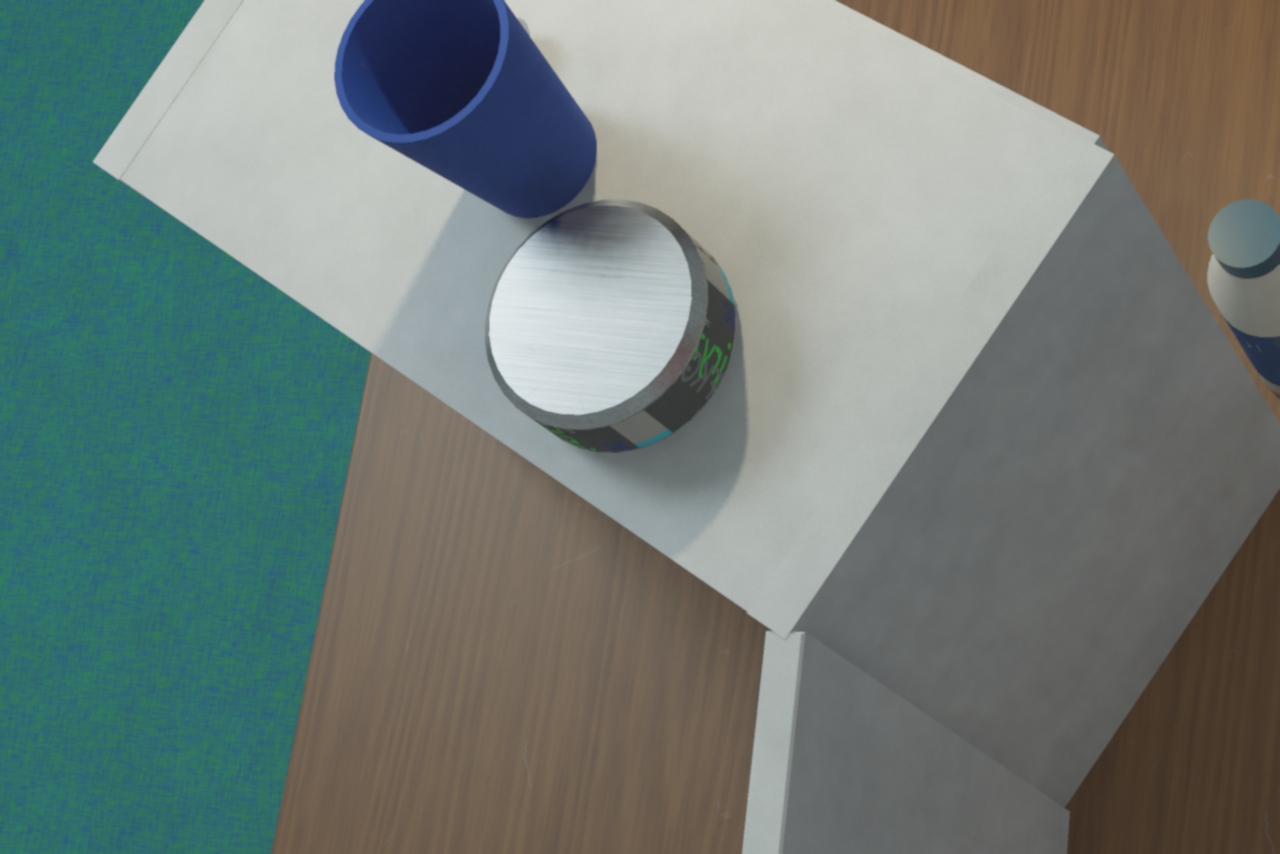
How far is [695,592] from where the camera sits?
4.086 feet

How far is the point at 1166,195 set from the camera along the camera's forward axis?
3.964 ft

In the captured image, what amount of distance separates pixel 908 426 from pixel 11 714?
171.9 centimetres

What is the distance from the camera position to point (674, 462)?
0.882 metres

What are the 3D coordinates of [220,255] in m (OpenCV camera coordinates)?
(-0.409, -0.167, 2.470)

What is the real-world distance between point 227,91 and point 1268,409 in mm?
456

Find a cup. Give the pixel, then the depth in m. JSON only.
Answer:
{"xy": [438, 73], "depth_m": 0.919}

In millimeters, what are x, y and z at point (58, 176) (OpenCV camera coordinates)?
(-594, -256, 2590)

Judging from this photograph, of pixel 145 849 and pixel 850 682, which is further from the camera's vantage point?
pixel 145 849

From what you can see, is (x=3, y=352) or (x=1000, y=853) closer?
(x=1000, y=853)

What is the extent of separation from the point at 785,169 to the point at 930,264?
0.069m

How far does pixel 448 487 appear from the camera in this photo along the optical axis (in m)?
1.324

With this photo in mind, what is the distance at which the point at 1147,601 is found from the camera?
1085 millimetres

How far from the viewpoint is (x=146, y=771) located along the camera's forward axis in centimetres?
231.7

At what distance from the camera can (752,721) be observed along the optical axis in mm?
1212

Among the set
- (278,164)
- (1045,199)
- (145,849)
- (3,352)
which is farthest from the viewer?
(3,352)

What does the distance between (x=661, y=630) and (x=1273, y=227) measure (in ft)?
1.231

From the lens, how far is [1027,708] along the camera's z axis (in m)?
1.041
